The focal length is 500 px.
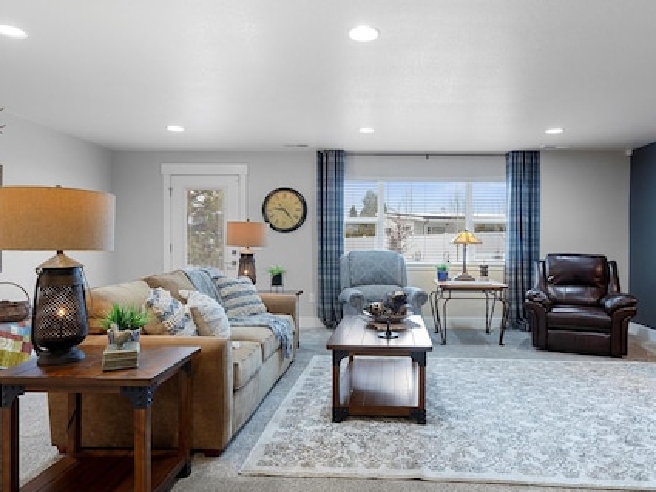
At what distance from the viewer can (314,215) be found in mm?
6491

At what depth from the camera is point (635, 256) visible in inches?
231

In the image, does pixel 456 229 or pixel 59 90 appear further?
pixel 456 229

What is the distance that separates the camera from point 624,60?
3.03m

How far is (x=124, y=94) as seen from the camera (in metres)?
4.13

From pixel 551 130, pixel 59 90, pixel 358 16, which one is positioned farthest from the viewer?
pixel 551 130

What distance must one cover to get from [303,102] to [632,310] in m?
3.61

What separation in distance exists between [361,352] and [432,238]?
3718mm

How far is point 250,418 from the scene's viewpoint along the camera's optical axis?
10.3 ft

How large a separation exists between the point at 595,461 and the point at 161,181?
5.83 meters

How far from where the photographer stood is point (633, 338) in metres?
5.54

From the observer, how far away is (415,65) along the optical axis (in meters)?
3.25

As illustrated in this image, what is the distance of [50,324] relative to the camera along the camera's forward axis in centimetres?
224

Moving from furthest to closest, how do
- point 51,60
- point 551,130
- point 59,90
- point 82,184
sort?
point 82,184 → point 551,130 → point 59,90 → point 51,60

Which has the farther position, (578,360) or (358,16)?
(578,360)

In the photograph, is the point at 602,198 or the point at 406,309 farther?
the point at 602,198

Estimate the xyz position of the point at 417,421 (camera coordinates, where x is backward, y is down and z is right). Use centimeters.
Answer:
(-298, 107, 55)

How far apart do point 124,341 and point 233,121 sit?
10.4 ft

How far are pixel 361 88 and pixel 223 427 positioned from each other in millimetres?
2531

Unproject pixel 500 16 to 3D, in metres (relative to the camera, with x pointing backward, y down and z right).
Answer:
(-2.52, -1.17, 0.89)

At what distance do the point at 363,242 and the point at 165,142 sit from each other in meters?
2.66

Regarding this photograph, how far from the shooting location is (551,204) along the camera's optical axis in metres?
6.16

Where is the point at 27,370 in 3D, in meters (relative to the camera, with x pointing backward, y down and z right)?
(-2.13, 0.51, -1.20)
